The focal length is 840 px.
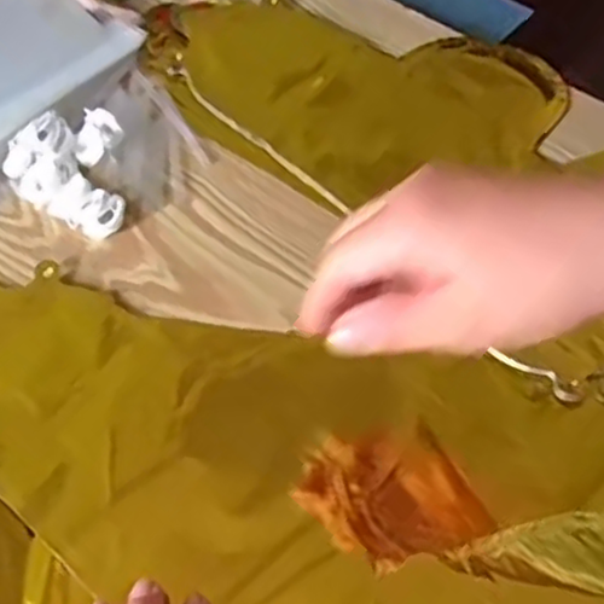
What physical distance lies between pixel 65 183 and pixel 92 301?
0.085m

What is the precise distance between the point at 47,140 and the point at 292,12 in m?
0.212

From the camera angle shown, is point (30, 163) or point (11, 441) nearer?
point (11, 441)

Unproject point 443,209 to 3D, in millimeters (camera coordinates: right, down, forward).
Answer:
(50, -33, 299)

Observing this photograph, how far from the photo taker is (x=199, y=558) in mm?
393

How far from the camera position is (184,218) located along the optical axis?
511 mm

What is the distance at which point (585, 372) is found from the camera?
45.3cm

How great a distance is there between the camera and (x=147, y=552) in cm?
39.2

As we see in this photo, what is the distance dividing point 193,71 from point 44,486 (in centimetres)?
31.4

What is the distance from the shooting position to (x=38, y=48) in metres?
0.570

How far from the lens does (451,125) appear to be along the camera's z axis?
1.806 feet

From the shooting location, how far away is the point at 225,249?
498 mm

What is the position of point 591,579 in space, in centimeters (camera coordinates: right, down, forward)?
(12.7, 12.2, 37.8)

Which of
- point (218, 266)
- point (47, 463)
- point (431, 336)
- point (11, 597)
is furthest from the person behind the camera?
point (218, 266)

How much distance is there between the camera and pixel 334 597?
0.385 m

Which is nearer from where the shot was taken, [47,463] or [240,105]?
[47,463]

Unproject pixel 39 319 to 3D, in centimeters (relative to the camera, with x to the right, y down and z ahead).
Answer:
(-14.7, 1.0, 45.9)

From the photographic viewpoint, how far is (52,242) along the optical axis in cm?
50.1

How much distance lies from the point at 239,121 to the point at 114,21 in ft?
0.413

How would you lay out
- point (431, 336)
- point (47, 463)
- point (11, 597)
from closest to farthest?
point (431, 336), point (11, 597), point (47, 463)

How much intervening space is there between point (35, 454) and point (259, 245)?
177 mm

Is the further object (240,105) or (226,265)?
(240,105)

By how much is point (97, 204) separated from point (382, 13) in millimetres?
271
